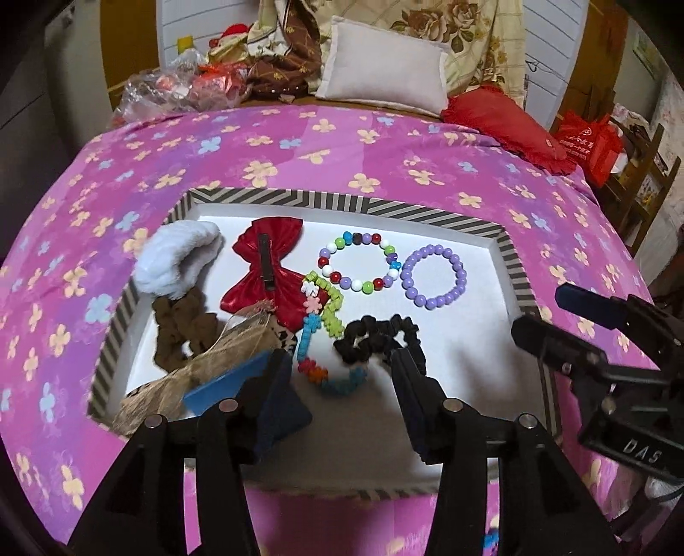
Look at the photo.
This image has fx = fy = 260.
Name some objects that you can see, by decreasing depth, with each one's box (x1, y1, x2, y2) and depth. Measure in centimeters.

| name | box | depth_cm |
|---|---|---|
| red pillow | [441, 85, 576, 174] | 53.0 |
| colorful flower bead bracelet | [318, 231, 401, 294] | 23.2 |
| multicolored bead bracelet | [400, 244, 467, 310] | 21.0 |
| red bow hair clip | [220, 217, 306, 332] | 20.6 |
| black scrunchie | [333, 314, 426, 375] | 17.1 |
| colorful flower bead bracelet | [296, 271, 367, 395] | 16.4 |
| brown scrunchie | [152, 287, 220, 372] | 16.0 |
| white fluffy scrunchie | [133, 220, 223, 300] | 15.3 |
| striped white tray | [88, 188, 560, 499] | 14.7 |

